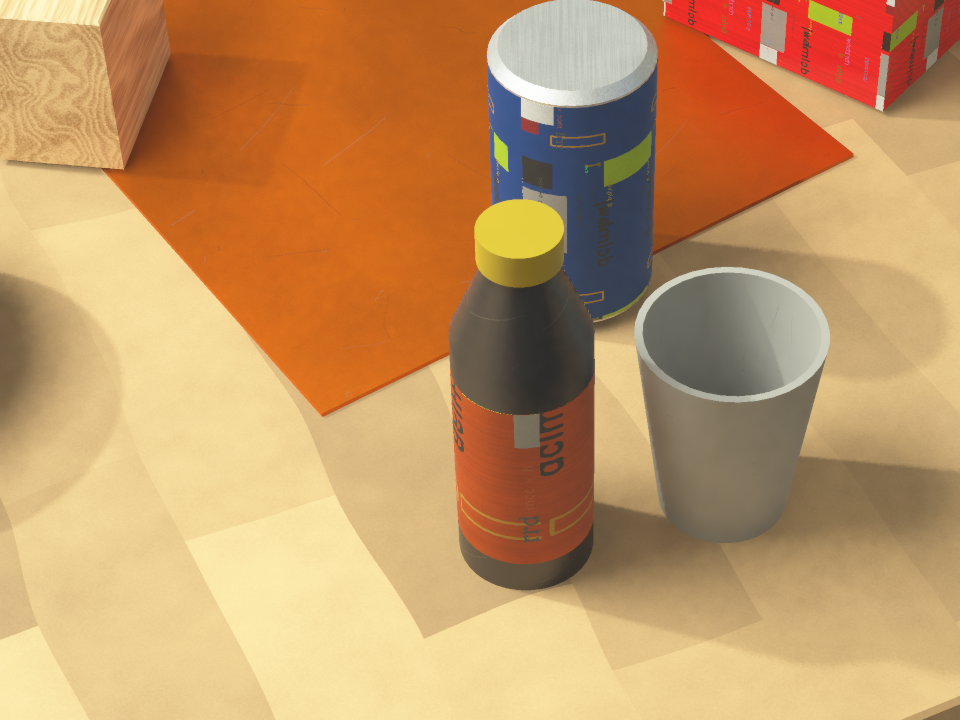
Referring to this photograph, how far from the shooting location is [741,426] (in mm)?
872

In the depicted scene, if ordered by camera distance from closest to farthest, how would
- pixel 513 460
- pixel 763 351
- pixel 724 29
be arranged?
pixel 513 460, pixel 763 351, pixel 724 29

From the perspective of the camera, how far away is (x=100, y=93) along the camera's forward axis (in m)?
1.06

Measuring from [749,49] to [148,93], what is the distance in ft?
0.91

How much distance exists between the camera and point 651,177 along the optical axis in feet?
3.22

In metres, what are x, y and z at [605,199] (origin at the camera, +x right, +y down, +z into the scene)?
(0.049, -0.063, 0.964)

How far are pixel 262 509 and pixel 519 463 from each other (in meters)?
0.13

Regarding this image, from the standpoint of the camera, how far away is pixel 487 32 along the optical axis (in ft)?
3.79

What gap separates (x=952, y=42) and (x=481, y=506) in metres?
0.38

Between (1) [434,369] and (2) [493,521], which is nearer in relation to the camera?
(2) [493,521]

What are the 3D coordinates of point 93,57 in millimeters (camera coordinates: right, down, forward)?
(-165, -129, 1048)

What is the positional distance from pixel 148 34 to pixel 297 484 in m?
0.26

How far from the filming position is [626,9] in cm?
116.6

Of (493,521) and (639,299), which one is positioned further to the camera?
(639,299)

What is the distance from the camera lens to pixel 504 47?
3.111ft

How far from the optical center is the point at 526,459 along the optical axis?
0.87m

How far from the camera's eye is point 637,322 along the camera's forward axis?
2.924 ft
